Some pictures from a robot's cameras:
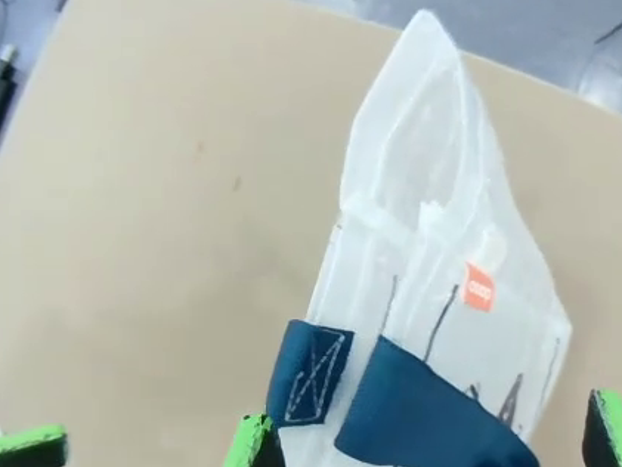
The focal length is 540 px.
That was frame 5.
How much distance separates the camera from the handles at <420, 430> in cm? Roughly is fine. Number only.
18
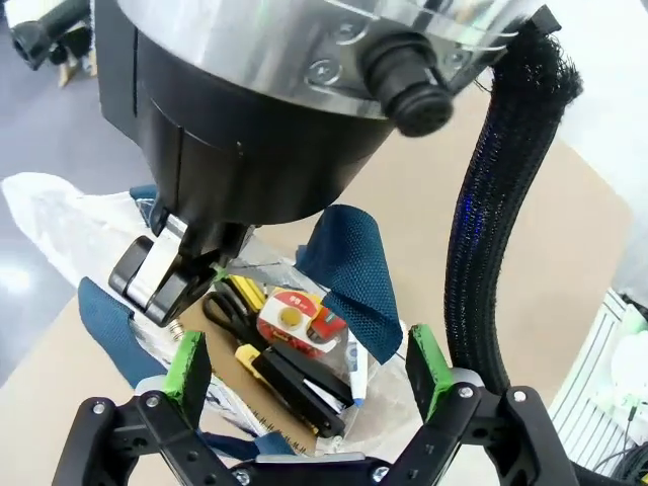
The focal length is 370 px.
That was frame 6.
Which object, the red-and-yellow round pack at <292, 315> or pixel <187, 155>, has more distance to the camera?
red-and-yellow round pack at <292, 315>
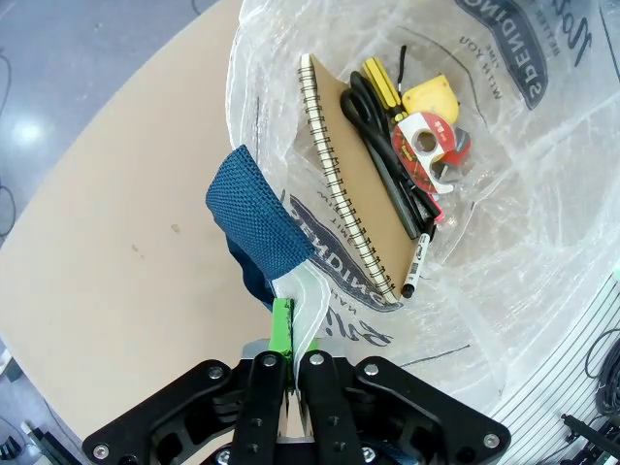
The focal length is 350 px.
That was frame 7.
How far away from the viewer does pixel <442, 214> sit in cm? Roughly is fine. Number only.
37
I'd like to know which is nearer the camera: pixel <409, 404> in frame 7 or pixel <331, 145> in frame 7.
pixel <409, 404> in frame 7
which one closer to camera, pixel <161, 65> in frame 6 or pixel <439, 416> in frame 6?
pixel <161, 65> in frame 6
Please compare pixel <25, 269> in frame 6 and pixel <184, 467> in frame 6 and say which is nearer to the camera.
pixel <184, 467> in frame 6
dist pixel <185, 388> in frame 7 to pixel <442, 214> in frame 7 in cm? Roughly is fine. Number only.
34
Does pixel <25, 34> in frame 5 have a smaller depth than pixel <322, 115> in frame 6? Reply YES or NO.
NO
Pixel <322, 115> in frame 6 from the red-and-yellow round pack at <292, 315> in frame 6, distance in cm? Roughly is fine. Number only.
39
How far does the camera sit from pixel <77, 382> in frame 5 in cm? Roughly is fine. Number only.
54
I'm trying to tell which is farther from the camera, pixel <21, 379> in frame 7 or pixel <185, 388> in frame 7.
pixel <21, 379> in frame 7
